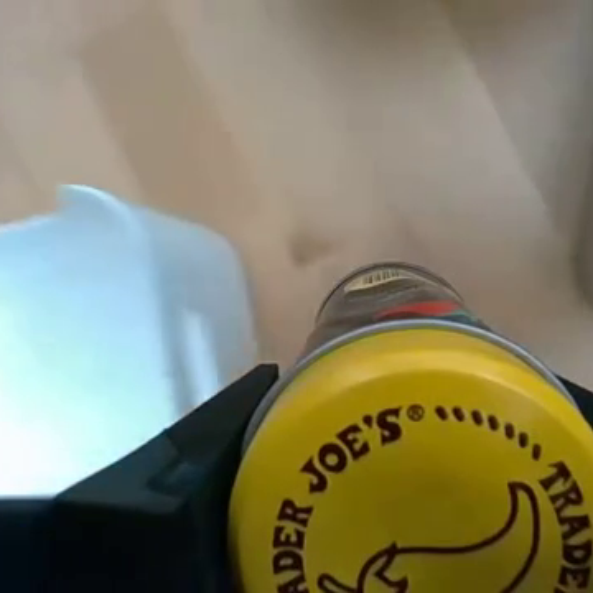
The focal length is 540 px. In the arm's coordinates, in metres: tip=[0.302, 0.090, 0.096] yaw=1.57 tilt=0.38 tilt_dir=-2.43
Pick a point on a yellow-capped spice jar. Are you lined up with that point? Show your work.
Yellow-capped spice jar: pixel (424, 470)
Where the gripper would land: (396, 388)
Gap right in the picture: about 0.011 m
Gap up in the picture: about -0.001 m
Picture right, in the arm's axes = (cos(yaw), sin(yaw)) = (cos(1.57), sin(1.57)) = (0.001, 1.000)
Picture up, in the arm's axes = (-sin(yaw), cos(yaw)) = (-1.000, 0.001)
Move = gap right * picture right + gap up * picture up = 0.011 * (0.001, 1.000) + (-0.001) * (-1.000, 0.001) = (0.001, 0.011) m
Goal = tip + move = (0.302, 0.090) + (0.001, 0.011) = (0.303, 0.101) m
Length of the move = sqrt(0.001^2 + 0.011^2) = 0.011 m
Lined up (within 0.02 m)? 0.011 < 0.02, so yes
